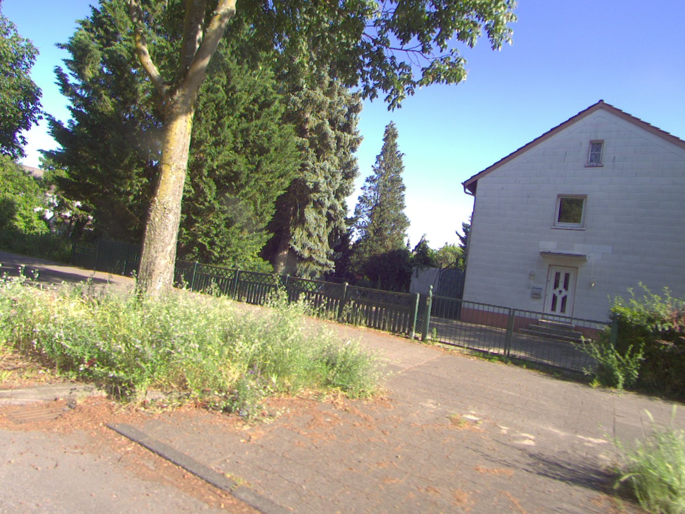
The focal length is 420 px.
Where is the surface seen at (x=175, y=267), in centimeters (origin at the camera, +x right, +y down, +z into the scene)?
(-233, 14, 585)

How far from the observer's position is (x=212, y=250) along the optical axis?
554 inches

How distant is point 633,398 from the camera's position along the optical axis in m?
6.78

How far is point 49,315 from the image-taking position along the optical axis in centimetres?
508

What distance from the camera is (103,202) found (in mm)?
14770

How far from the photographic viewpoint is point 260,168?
45.1ft

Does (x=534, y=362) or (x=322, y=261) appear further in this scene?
(x=322, y=261)

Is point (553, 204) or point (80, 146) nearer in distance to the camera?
point (80, 146)

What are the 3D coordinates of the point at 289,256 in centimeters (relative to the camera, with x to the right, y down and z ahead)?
(-287, -4, 2272)

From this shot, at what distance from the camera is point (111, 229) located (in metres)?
17.1

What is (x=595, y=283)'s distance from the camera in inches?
617

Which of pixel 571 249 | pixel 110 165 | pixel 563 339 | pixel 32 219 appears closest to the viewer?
pixel 110 165

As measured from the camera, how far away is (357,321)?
10.2 meters

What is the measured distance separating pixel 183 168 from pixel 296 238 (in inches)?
554

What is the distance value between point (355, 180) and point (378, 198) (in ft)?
25.3

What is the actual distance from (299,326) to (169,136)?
9.83 feet

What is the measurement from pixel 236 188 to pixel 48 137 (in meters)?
6.60

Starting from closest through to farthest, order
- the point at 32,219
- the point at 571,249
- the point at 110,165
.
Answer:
the point at 110,165
the point at 571,249
the point at 32,219

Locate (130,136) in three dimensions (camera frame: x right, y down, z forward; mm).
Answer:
(-6452, -3505, 12845)

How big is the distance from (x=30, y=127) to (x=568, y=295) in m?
22.0

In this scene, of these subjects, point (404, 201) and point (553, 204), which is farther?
point (404, 201)

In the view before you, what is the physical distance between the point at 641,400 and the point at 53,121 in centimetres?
1658

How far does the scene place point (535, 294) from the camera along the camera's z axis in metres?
16.6
